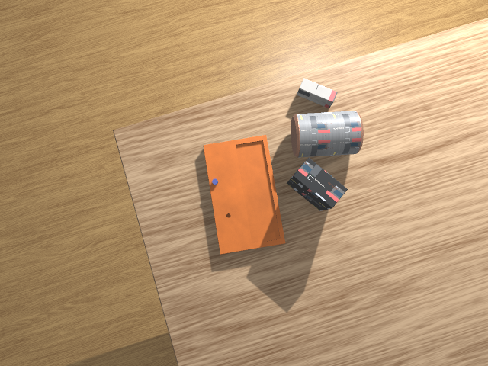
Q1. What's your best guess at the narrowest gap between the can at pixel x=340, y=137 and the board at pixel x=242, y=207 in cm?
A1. 4.1 centimetres

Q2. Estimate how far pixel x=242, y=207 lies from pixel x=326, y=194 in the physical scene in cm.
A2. 15.0 centimetres

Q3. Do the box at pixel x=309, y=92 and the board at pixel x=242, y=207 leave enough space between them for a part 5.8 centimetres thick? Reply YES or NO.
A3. YES

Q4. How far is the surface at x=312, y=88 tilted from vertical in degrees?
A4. 89 deg

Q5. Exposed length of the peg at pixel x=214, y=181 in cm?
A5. 0.8 centimetres

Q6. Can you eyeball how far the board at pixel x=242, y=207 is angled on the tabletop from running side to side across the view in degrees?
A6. 81 deg

